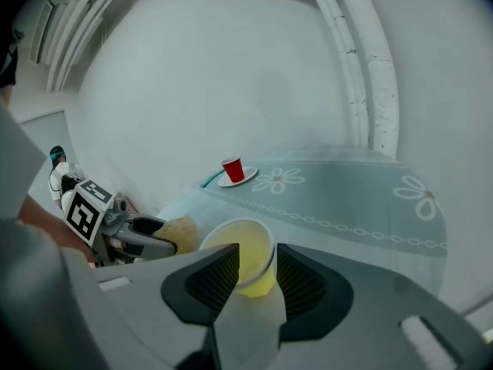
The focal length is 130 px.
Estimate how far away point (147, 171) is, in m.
1.080
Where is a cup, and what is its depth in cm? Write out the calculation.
Location: (231, 164)
Edge pixels: (230, 157), (235, 182)
Apparent size = sqrt((235 - 230)^2 + (182 - 157)^2) = 25 px
Actual size ≈ 8.5 cm
Distance = focal length * actual size / apparent size = 130 * 8.5 / 25 = 44.2 cm
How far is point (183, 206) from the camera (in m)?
0.408
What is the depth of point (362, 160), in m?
0.336
